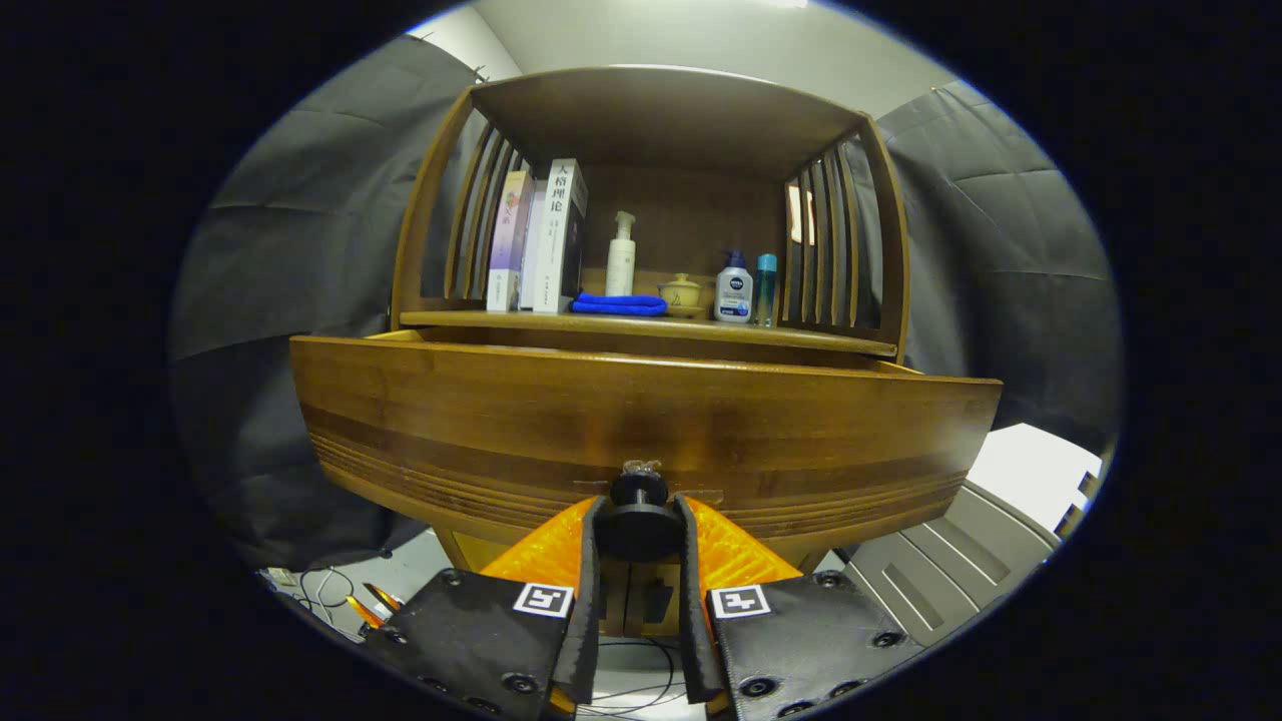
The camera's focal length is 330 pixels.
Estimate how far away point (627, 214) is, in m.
0.472
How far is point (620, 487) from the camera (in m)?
0.136
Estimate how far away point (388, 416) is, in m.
0.142
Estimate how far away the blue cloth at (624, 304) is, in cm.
46.5
